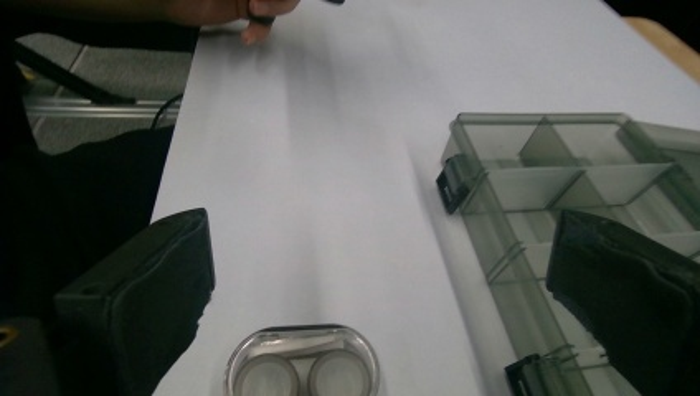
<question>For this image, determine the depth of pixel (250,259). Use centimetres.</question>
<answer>19.7</answer>
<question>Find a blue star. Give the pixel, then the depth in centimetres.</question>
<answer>not in frame</answer>
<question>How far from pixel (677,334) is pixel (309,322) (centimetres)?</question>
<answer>14.9</answer>
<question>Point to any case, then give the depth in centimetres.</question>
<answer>(302,367), 15.5 cm</answer>
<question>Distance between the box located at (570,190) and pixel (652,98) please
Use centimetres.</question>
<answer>22.0</answer>
